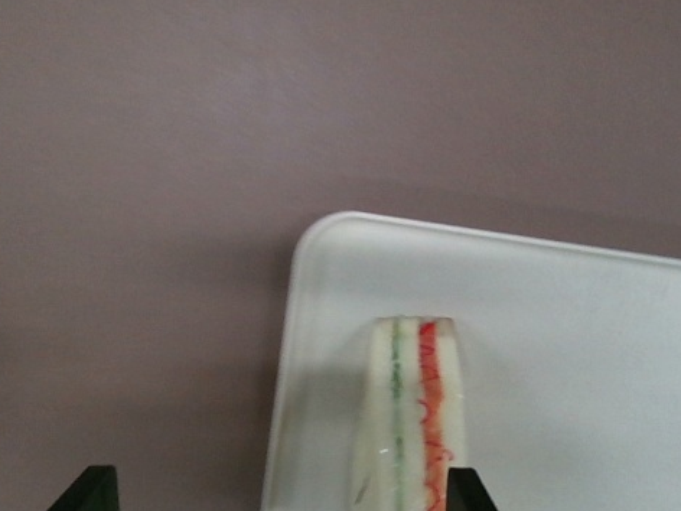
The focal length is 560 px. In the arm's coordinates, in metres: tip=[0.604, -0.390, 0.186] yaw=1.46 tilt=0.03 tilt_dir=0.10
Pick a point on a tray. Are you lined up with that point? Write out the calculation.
Tray: pixel (624, 374)
Going straight down, the gripper lands at: (305, 320)
Offset right in the picture ≈ 0.204 m
Offset up in the picture ≈ -0.040 m
Picture right, in the arm's axes = (cos(yaw), sin(yaw)) = (cos(1.46), sin(1.46)) = (0.111, 0.994)
Picture up, in the arm's axes = (-sin(yaw), cos(yaw)) = (-0.994, 0.111)
Move = offset right · picture right + offset up · picture up = 0.204 · (0.111, 0.994) + (-0.040) · (-0.994, 0.111) = (0.062, 0.198) m
Target = tip + move = (0.604, -0.390) + (0.062, 0.198) = (0.666, -0.192) m
Length of the move = √(0.062² + 0.198²) = 0.207 m
Lined up (within 0.02 m)? 0.207 ≥ 0.02, so no
